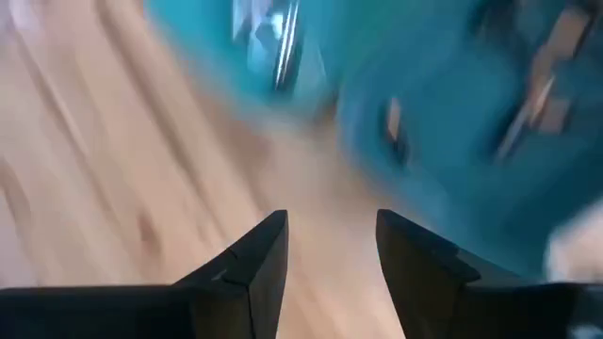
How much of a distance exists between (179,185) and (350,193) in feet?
0.516

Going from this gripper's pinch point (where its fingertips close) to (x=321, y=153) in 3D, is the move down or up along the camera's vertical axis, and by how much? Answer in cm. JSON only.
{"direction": "up", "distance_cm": 3.2}

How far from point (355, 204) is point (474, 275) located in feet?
0.594

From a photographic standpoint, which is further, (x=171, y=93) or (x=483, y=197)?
(x=171, y=93)

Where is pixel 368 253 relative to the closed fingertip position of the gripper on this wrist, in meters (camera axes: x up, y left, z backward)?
(-0.047, -0.037, -0.133)

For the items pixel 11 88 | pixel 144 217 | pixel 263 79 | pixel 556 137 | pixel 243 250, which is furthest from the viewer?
pixel 11 88

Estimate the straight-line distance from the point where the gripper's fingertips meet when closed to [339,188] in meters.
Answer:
0.138

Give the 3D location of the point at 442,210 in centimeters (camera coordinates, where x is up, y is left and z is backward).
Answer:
(-3.0, -9.9, -22.7)

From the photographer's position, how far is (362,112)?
238 mm

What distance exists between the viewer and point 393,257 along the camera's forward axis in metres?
0.090

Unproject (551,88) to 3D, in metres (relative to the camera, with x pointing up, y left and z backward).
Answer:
(0.056, -0.164, -0.206)

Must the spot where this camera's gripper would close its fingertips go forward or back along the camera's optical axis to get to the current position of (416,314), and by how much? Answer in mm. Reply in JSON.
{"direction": "back", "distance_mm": 32}

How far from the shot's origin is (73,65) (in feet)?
1.014

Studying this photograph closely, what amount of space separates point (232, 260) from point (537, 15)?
251 mm

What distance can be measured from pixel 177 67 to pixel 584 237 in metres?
0.343

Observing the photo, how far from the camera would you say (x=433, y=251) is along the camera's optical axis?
0.073 m

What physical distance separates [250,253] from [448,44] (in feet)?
0.713

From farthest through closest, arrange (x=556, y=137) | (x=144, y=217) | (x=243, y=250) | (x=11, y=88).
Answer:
1. (x=11, y=88)
2. (x=144, y=217)
3. (x=556, y=137)
4. (x=243, y=250)

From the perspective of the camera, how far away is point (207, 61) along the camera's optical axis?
0.271m

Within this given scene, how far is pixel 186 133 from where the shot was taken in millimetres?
280

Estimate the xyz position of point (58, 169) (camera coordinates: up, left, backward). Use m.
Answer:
(0.000, 0.262, -0.319)

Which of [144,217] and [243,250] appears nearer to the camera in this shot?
[243,250]

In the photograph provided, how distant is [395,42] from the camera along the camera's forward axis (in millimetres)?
229

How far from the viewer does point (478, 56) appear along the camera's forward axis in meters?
0.215

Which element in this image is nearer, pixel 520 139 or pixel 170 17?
pixel 520 139

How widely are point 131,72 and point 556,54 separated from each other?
34.7cm

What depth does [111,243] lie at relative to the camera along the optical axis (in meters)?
0.306
